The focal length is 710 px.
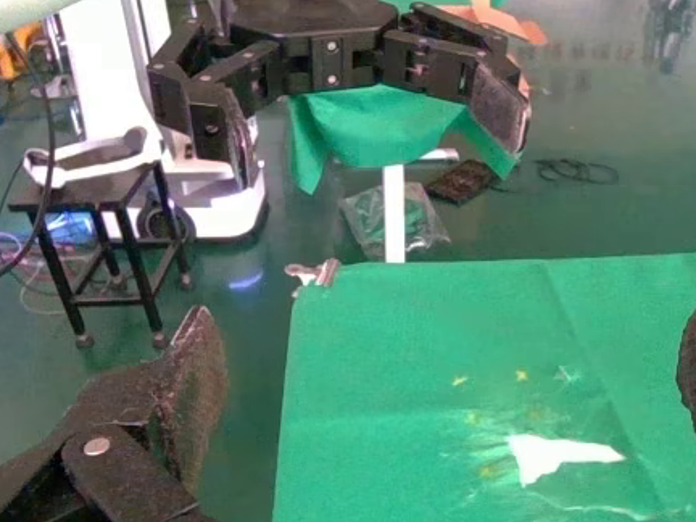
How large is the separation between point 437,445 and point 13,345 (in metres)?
1.708

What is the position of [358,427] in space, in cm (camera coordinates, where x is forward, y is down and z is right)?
(69.2, 16.5, 1.1)

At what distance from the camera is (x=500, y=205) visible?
2.675 metres

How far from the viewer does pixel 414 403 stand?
716 millimetres

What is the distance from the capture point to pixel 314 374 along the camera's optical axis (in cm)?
76.6

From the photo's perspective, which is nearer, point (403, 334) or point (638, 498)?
point (638, 498)

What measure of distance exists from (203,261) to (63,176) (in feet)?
2.369

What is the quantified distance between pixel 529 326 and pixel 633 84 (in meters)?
3.305

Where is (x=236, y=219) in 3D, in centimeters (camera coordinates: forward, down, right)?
(246.1, -13.9, -38.0)

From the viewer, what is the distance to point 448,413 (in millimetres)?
700

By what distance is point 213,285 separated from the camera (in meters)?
2.243

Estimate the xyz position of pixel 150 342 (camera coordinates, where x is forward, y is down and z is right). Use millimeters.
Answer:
(2008, 230, -548)

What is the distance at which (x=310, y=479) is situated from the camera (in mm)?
641

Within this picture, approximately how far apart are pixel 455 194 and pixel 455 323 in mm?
1998

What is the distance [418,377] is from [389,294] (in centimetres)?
16.3

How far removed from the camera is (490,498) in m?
0.606

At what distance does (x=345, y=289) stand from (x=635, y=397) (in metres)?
0.374

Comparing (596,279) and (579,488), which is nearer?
(579,488)

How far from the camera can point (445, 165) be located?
3.008m

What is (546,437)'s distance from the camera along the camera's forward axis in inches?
26.04

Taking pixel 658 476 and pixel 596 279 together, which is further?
pixel 596 279
